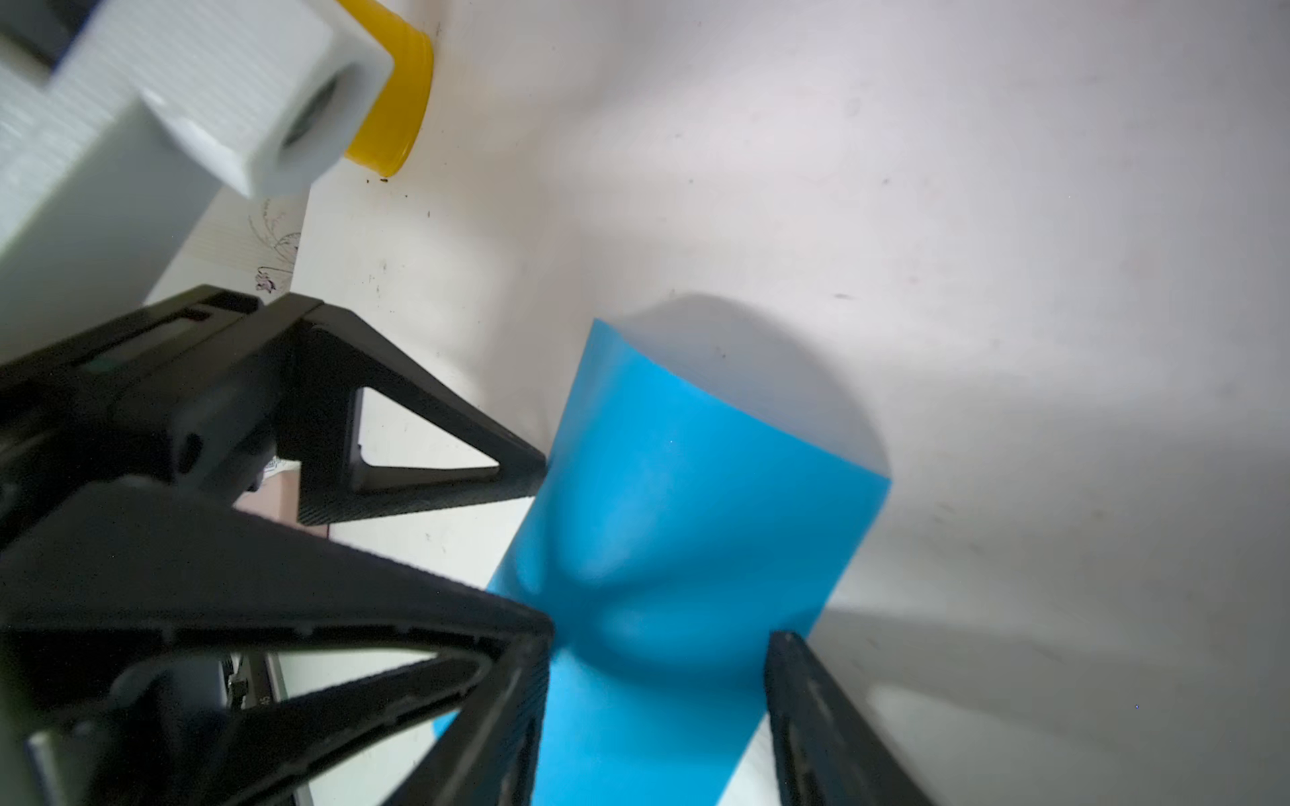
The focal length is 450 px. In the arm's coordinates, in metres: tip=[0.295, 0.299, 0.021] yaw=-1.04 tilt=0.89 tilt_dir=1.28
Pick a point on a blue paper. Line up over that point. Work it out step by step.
Blue paper: at (682, 547)
Going straight down, the gripper lands at: (678, 645)
Gap right in the picture ≈ 0.002 m
Gap up in the picture ≈ 0.020 m
Picture right, in the arm's axes = (cos(yaw), sin(yaw)) = (cos(-1.04), sin(-1.04)) = (0.506, -0.862)
Picture up, in the arm's axes = (-sin(yaw), cos(yaw)) = (0.862, 0.506)
Move = gap right × picture right + gap up × picture up = 0.002 × (0.506, -0.862) + 0.020 × (0.862, 0.506) = (0.018, 0.008) m
New position = tip + move = (0.295, 0.299) + (0.018, 0.008) = (0.313, 0.307) m
Distance to move = √(0.018² + 0.008²) = 0.01970 m
Already lined up (within 0.02 m)? 0.01970 < 0.02, so yes
